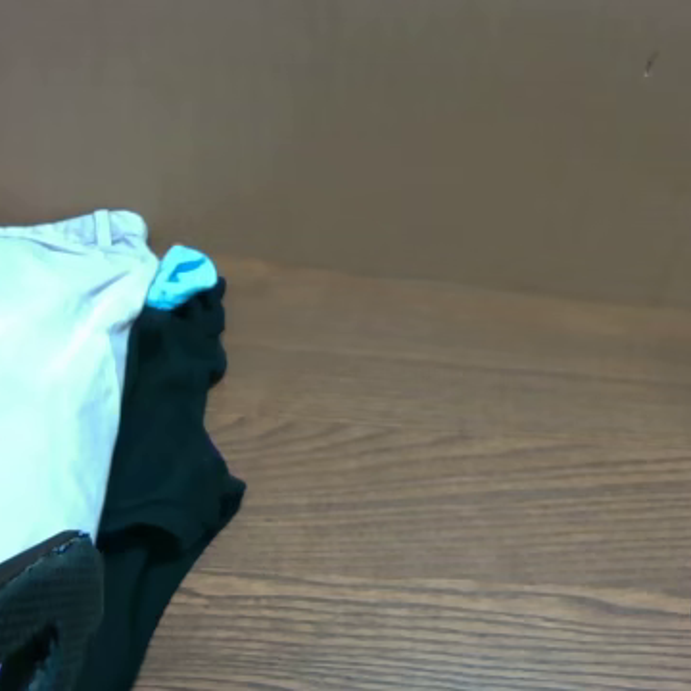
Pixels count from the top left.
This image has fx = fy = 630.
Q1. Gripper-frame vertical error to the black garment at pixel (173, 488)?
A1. Down by 4.9 inches

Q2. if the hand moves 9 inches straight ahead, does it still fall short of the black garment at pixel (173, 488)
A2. No

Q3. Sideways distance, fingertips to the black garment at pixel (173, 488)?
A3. Left by 4.5 inches

